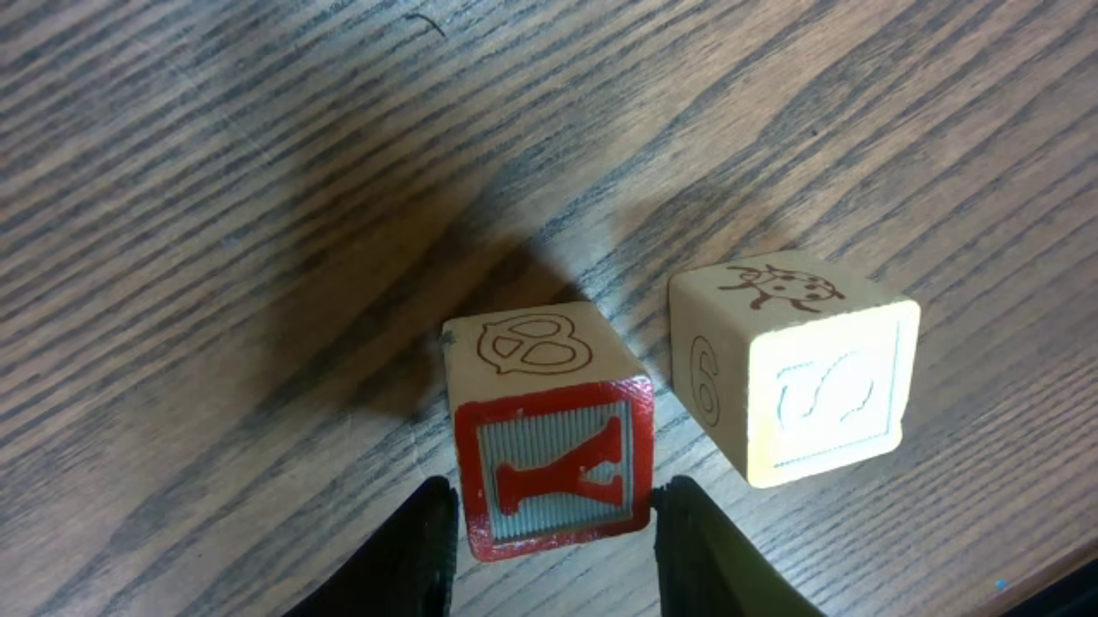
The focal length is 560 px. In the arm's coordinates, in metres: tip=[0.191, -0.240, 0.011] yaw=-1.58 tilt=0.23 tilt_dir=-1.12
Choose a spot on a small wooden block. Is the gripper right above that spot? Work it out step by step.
Small wooden block: pixel (551, 386)
Where the gripper would land: (546, 507)
Offset right in the image ≈ 0.000 m
Offset up in the image ≈ 0.026 m
Image right, in the arm's axes = (cos(yaw), sin(yaw)) = (cos(-1.58), sin(-1.58)) = (-0.009, -1.000)
Image up, in the arm's axes = (-sin(yaw), cos(yaw)) = (1.000, -0.009)
Move = offset right · image right + offset up · image up = 0.000 · (-0.009, -1.000) + 0.026 · (1.000, -0.009) = (0.026, 0.000) m
Target = tip + move = (0.191, -0.240) + (0.026, 0.000) = (0.217, -0.240) m
Distance to move = √(0.026² + 0.000²) = 0.026 m
Lined up (within 0.02 m)? 0.026 ≥ 0.02, so no
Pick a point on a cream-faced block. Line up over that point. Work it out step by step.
Cream-faced block: pixel (795, 335)
Where the gripper would land: (546, 507)
Offset right in the image ≈ 0.037 m
Offset up in the image ≈ 0.032 m
Image right, in the arm's axes = (cos(yaw), sin(yaw)) = (cos(-1.58), sin(-1.58)) = (-0.009, -1.000)
Image up, in the arm's axes = (-sin(yaw), cos(yaw)) = (1.000, -0.009)
Move = offset right · image right + offset up · image up = 0.037 · (-0.009, -1.000) + 0.032 · (1.000, -0.009) = (0.032, -0.037) m
Target = tip + move = (0.191, -0.240) + (0.032, -0.037) = (0.223, -0.277) m
Distance to move = √(0.032² + (-0.037)²) = 0.049 m
Lined up to begin with (within 0.02 m)? 0.049 ≥ 0.02, so no
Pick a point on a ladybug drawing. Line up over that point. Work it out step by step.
Ladybug drawing: pixel (779, 283)
Where the gripper would land: (546, 507)
Offset right in the image ≈ 0.044 m
Offset up in the image ≈ 0.035 m
Image right, in the arm's axes = (cos(yaw), sin(yaw)) = (cos(-1.58), sin(-1.58)) = (-0.009, -1.000)
Image up, in the arm's axes = (-sin(yaw), cos(yaw)) = (1.000, -0.009)
Move = offset right · image right + offset up · image up = 0.044 · (-0.009, -1.000) + 0.035 · (1.000, -0.009) = (0.035, -0.044) m
Target = tip + move = (0.191, -0.240) + (0.035, -0.044) = (0.226, -0.284) m
Distance to move = √(0.035² + (-0.044)²) = 0.056 m
Lined up to begin with (within 0.02 m)? 0.056 ≥ 0.02, so no
